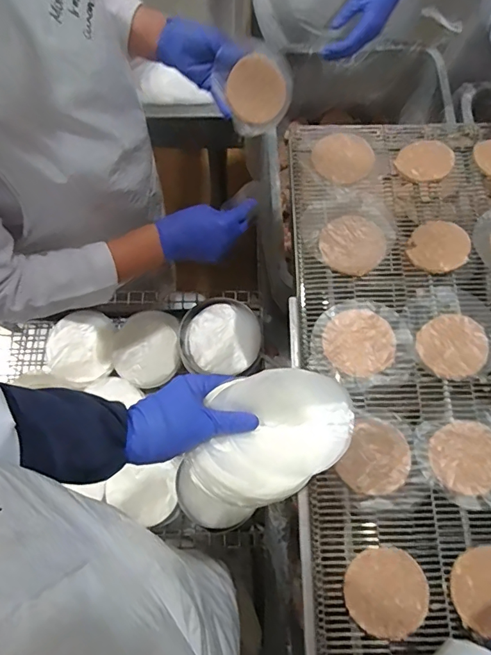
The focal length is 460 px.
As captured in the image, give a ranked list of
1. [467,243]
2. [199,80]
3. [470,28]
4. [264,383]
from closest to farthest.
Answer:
[264,383] → [467,243] → [199,80] → [470,28]

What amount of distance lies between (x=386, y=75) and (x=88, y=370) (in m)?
0.865

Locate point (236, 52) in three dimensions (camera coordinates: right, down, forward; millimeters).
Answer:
(-12, -389, 655)

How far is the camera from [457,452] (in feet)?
1.731

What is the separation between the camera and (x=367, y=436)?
537 millimetres

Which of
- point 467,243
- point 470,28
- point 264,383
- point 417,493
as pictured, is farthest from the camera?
point 470,28

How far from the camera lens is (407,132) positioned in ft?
2.246

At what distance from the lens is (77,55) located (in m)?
0.548

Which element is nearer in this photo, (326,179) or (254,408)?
(254,408)

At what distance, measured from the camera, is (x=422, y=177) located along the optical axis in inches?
25.50

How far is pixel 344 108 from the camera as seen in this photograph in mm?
1064

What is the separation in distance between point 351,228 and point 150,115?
1.667ft

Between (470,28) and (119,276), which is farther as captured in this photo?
(470,28)

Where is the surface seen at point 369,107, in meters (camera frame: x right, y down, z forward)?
(0.284, -0.503, 1.062)

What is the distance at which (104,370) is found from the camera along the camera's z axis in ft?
2.819

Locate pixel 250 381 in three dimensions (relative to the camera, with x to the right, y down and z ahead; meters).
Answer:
(0.005, 0.054, 0.459)

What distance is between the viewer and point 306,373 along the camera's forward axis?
45.4cm

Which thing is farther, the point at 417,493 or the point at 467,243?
the point at 467,243

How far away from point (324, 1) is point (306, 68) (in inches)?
4.69

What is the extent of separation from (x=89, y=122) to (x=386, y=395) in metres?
0.487

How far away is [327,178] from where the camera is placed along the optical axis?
0.652 m

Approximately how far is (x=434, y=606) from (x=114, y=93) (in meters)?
0.720

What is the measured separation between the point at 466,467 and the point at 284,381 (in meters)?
0.245
